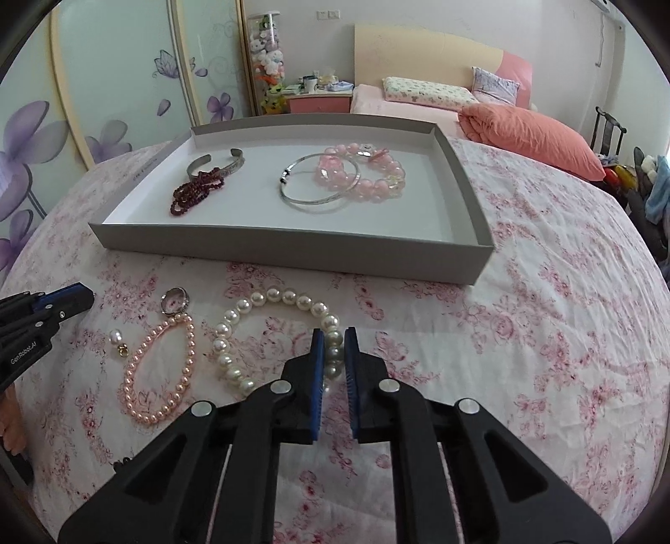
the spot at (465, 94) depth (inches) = 51.4
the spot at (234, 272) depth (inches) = 6.3
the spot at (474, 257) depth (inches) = 4.9
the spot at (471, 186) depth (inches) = 6.2
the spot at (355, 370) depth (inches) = 3.5
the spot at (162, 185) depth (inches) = 9.6
